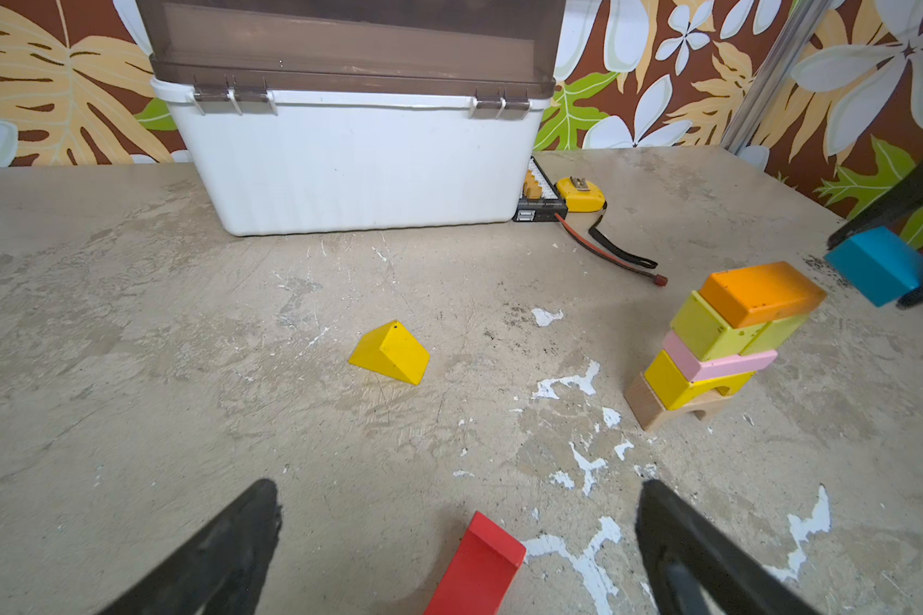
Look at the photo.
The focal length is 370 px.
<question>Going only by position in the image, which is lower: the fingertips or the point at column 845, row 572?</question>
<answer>the point at column 845, row 572</answer>
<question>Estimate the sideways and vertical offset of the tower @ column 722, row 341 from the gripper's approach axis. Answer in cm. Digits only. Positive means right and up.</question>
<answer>15.1, -2.5</answer>
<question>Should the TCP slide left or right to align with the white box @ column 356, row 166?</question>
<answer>left</answer>
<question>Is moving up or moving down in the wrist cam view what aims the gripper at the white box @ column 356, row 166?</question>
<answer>up</answer>
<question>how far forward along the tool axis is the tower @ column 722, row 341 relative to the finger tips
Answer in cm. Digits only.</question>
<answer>10.9</answer>
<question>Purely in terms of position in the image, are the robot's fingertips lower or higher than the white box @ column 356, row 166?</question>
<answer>lower</answer>
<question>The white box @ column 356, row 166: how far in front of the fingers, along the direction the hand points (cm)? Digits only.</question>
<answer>29.1</answer>
